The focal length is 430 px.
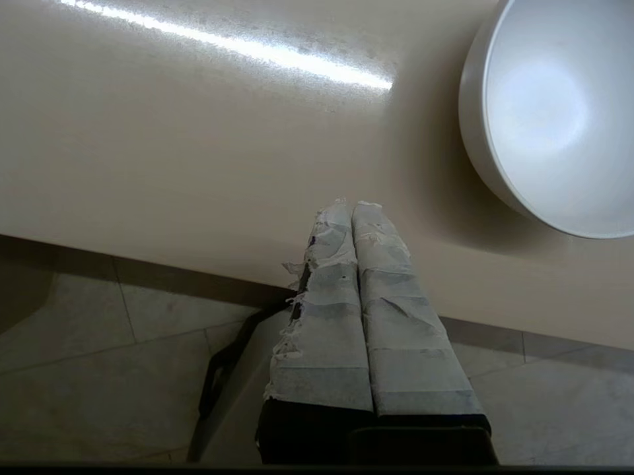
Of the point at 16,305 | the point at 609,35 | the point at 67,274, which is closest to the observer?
the point at 609,35

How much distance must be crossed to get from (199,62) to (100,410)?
3.992 feet

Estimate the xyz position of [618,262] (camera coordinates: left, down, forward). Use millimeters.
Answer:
(-177, 15, 253)

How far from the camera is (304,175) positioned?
21.7cm

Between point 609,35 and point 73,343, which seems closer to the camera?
point 609,35

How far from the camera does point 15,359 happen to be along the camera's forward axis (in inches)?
43.24

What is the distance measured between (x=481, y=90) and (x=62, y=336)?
1229mm

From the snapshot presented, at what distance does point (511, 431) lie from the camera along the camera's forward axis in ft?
4.255

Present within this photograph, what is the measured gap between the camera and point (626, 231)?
177 mm

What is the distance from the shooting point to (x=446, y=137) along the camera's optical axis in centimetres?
22.3

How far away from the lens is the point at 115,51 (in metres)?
0.194

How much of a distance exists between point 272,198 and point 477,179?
108mm

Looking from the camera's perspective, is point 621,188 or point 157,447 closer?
point 621,188

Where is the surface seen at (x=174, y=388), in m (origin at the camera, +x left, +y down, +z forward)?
(0.391, 0.412, 1.165)

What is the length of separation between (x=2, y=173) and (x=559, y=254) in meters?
0.289

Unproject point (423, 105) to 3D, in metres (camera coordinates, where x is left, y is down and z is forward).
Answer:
(-0.054, -0.067, 0.219)

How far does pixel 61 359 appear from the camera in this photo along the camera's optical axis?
111.3cm

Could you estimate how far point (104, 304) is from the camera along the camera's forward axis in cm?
110.7

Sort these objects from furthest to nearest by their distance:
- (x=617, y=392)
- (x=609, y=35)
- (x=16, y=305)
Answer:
1. (x=617, y=392)
2. (x=16, y=305)
3. (x=609, y=35)

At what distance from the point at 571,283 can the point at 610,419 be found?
1.444m

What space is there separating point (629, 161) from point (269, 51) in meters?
0.174

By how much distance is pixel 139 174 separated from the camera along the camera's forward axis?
0.205 metres

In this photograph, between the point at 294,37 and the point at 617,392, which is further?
the point at 617,392
